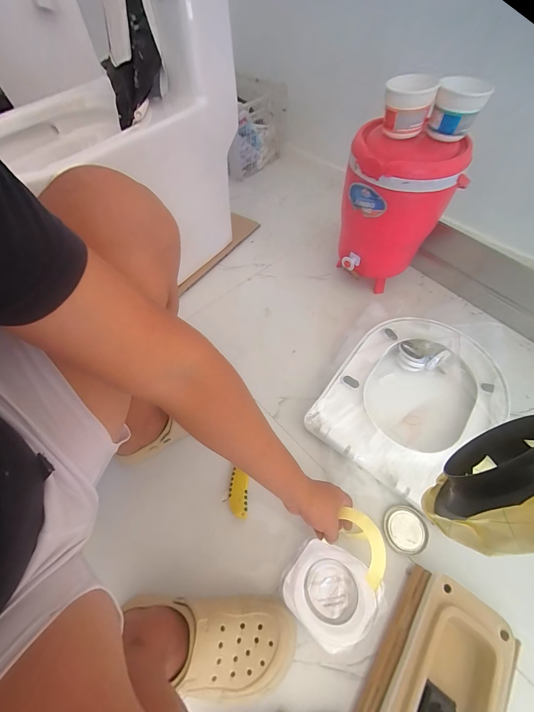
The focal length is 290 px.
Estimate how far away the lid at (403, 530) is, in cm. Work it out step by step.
Endpoints: (406, 505), (406, 555)
Actual size ≈ 9.2 cm
Size in the image = 555 - 505 = 50 px
Depth = focal length · actual size / size in the image = 290 · 9.2 / 50 = 53.4 cm
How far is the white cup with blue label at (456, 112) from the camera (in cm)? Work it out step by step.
Endpoints: (469, 76), (450, 141)
Actual size ≈ 12.1 cm
Size in the image = √((469 - 450)² + (141 - 76)²) = 68 px
Depth = focal length · actual size / size in the image = 290 · 12.1 / 68 = 51.6 cm
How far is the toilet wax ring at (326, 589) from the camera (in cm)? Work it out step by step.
Endpoints: (297, 556), (365, 635)
Actual size ≈ 17.0 cm
Size in the image = √((365 - 297)² + (635 - 556)²) = 104 px
Depth = focal length · actual size / size in the image = 290 · 17.0 / 104 = 47.4 cm
